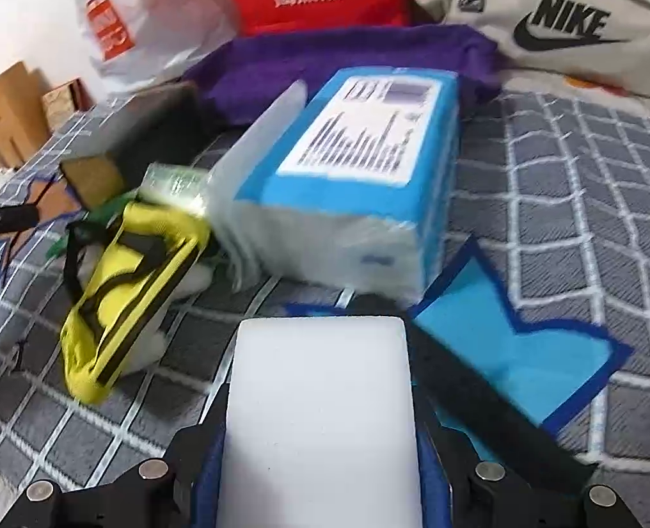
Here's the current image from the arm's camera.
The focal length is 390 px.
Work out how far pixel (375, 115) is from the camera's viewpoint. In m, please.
0.206 metres
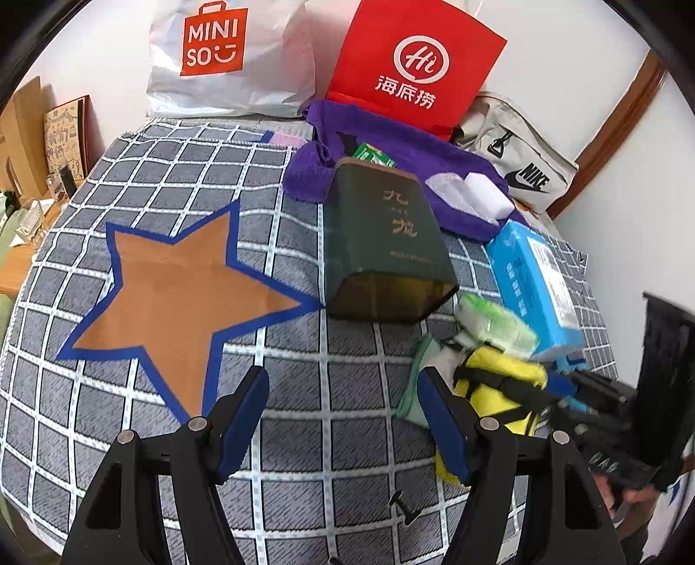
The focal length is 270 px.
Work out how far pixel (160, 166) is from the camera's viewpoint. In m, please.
0.209 metres
